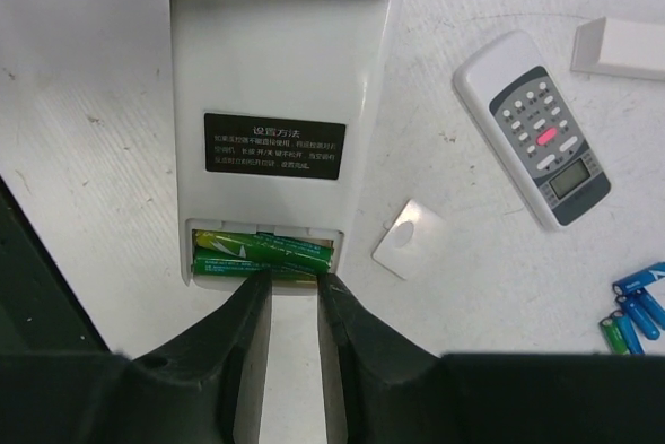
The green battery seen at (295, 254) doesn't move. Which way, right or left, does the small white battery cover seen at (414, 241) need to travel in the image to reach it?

left

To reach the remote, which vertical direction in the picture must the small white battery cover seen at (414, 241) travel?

up

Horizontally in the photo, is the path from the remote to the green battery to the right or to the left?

left

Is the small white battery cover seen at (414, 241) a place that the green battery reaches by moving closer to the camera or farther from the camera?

farther

